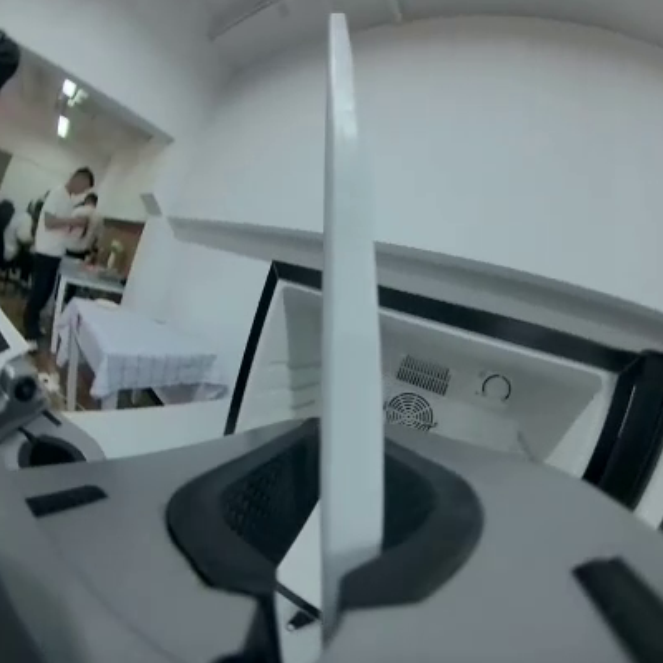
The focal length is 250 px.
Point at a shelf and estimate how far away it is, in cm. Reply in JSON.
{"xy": [348, 314], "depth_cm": 7.6}
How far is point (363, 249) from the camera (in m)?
0.08
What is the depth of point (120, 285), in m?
2.45
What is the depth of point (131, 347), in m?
1.00
